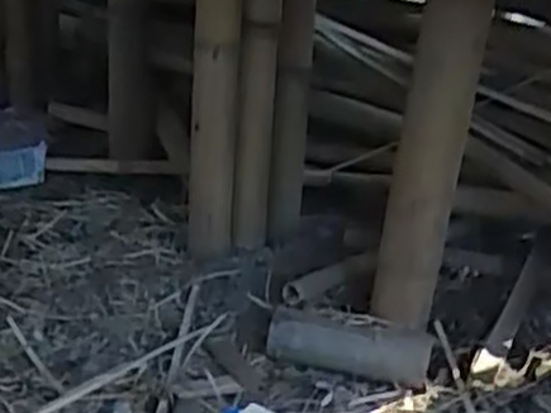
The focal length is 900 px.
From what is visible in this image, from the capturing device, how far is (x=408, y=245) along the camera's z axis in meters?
1.367

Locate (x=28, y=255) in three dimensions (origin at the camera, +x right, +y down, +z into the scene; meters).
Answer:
(-0.453, 0.090, 1.664)

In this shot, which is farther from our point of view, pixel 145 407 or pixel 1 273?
pixel 1 273

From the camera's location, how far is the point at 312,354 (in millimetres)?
1405

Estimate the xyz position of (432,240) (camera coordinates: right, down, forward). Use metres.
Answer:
(0.234, 0.050, 1.344)

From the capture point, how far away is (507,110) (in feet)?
5.723

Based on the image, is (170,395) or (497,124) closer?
(170,395)

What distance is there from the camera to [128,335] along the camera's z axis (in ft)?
4.818

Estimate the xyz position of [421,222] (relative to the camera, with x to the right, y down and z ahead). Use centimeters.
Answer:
(22.4, 2.4, 138.8)

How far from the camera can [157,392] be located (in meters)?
1.292

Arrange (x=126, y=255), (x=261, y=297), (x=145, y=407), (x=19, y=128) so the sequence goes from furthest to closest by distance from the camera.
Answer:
1. (x=19, y=128)
2. (x=126, y=255)
3. (x=261, y=297)
4. (x=145, y=407)

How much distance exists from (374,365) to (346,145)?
0.833 meters

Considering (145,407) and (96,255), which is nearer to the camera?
(145,407)

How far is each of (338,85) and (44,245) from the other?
682 mm

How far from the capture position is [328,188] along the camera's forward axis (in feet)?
6.090

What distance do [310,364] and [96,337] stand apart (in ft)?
1.154

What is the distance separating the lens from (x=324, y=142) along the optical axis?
2.174 m

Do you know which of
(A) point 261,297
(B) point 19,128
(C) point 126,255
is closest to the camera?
(A) point 261,297

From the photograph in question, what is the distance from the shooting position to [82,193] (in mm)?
1871

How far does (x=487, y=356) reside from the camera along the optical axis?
138.4 cm

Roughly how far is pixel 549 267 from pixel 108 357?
83.3cm

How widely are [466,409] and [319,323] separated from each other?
26.0 centimetres

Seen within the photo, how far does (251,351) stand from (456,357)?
32.7cm
